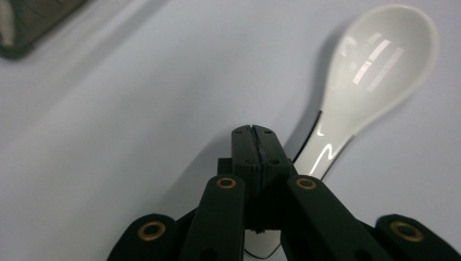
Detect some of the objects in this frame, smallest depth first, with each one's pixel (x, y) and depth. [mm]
- dark green tray: [30, 20], 111 mm
- white ceramic spoon: [386, 53], 128 mm

